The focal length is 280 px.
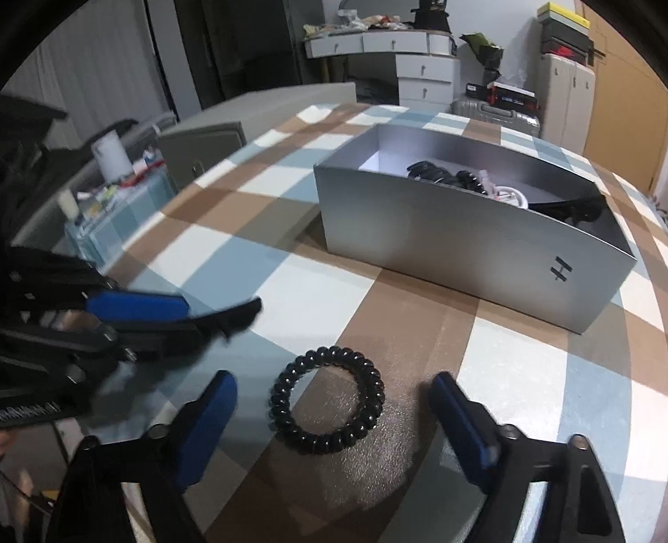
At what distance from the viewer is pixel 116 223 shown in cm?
59.2

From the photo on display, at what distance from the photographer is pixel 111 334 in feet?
0.270

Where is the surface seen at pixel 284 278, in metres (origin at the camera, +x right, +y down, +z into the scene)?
(-0.031, 0.004, 0.172)

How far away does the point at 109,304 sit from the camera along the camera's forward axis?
10.1cm

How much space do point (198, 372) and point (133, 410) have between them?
0.170 feet

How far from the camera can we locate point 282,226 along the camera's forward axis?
213 mm

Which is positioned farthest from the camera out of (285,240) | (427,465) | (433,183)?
(285,240)

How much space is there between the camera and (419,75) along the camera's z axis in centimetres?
123.5

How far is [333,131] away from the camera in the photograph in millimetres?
388

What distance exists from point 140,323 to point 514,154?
245 mm

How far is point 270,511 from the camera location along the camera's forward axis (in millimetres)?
78

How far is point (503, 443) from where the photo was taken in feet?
0.186

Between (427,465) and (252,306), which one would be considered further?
(252,306)

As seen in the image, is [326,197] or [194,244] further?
[194,244]

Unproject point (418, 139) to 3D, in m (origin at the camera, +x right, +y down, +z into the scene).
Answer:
(0.063, -0.102, 0.187)

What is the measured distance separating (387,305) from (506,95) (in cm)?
139.4

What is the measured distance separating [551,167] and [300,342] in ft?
0.676

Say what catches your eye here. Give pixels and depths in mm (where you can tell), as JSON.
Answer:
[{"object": "black spiral hair tie", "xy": [327, 399]}, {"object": "clip", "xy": [233, 316], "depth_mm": 137}, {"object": "grey open box", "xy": [461, 242], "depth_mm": 127}, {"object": "suitcase", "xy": [497, 112], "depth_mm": 988}]
